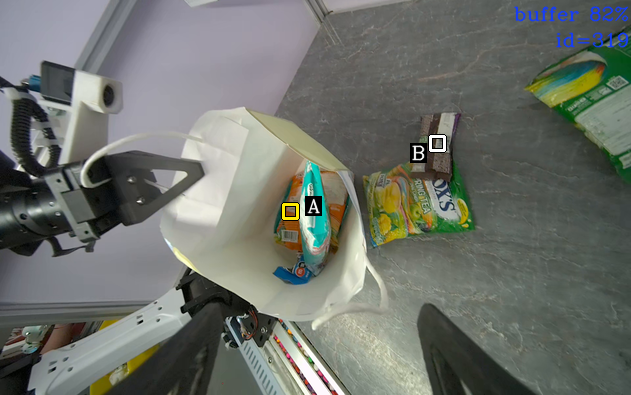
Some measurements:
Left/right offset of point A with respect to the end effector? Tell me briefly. Roughly 4.1 cm to the left for point A.
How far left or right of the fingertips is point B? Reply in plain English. 19.4 cm to the right to line up with point B.
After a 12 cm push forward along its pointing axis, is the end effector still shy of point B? yes
